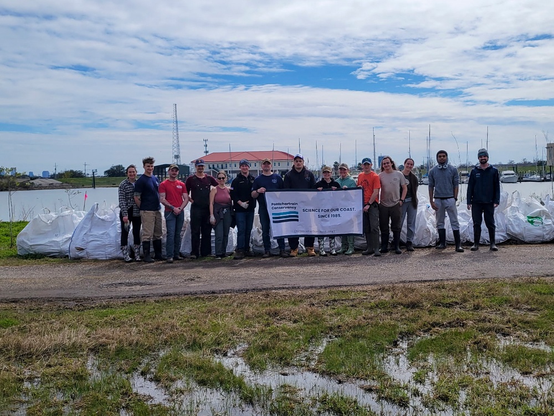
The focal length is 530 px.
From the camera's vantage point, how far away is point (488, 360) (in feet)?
15.7

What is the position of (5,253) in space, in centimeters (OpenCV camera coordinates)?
(-621, 103, 1209)

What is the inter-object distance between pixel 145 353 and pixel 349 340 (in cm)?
205

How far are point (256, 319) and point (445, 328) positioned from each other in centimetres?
211

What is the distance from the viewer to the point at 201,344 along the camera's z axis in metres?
5.43

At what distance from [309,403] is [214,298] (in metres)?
3.35

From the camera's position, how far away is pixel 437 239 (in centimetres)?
1147

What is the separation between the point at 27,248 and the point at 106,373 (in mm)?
7889

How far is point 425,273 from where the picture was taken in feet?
28.1

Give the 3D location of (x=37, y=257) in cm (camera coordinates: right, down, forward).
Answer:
(-521, 107, 1146)

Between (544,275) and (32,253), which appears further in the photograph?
(32,253)

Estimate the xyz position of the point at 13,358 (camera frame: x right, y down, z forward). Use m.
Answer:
(-2.58, 1.48, 5.17)

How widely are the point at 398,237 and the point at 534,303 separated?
4591mm

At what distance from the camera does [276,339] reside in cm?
547

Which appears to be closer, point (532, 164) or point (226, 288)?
point (226, 288)

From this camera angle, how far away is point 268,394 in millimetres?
4332

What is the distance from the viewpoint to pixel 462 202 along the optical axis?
1352 cm

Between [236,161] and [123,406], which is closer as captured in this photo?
[123,406]

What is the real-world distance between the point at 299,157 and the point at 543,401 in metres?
7.88

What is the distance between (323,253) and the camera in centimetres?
1093

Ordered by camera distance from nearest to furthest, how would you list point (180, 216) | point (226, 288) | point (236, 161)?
1. point (226, 288)
2. point (180, 216)
3. point (236, 161)

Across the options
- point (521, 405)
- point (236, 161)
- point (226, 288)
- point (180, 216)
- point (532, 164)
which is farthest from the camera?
point (236, 161)

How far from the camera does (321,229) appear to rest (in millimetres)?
11367
